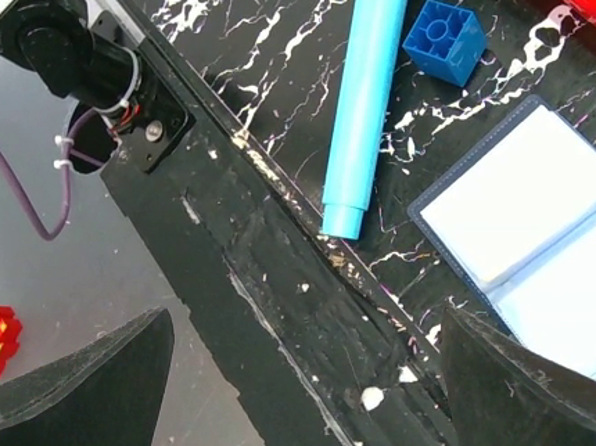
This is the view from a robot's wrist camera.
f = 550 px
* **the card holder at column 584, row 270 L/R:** right
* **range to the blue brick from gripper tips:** 24cm
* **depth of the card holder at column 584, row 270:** 29cm
